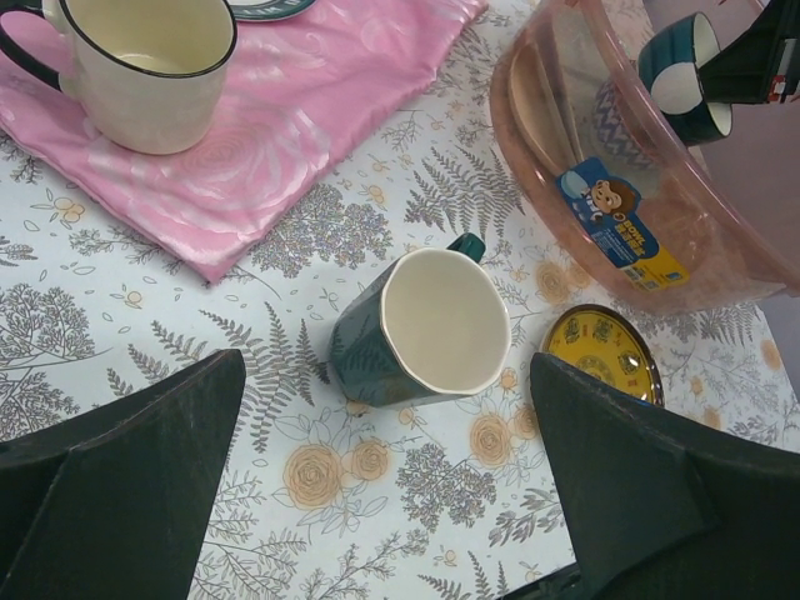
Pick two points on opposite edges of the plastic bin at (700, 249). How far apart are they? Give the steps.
Real size ~ 34.0 cm
Opposite edges: (518, 38), (716, 306)
Size in pixels = sqrt((716 - 518)**2 + (306 - 38)**2) = 333 px
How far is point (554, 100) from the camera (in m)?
0.487
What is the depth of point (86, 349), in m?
0.281
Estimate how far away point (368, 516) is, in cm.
32.6
